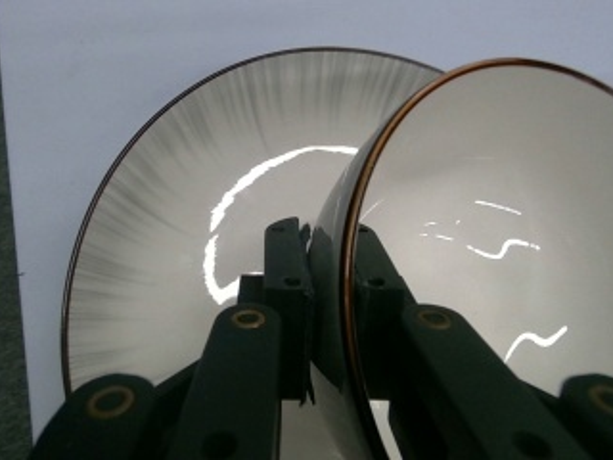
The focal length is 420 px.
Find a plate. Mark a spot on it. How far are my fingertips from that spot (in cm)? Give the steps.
Where the fingertips would meet: at (309, 257), depth ≈ 11.4 cm
Plate: at (184, 192), depth ≈ 14.2 cm
Ahead = object depth − fingertip depth = 14.2 − 11.4 = 2.8 cm
Right of the fingertips ≈ -4.0 cm
Down from the fingertips ≈ -2.0 cm
Straight-line distance = √(ahead² + right² + down²) = √(2.8² + (-4.0)² + (-2.0)²) = 5.3 cm
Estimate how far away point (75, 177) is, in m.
0.152
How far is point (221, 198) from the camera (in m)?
0.150
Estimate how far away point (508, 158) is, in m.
0.103
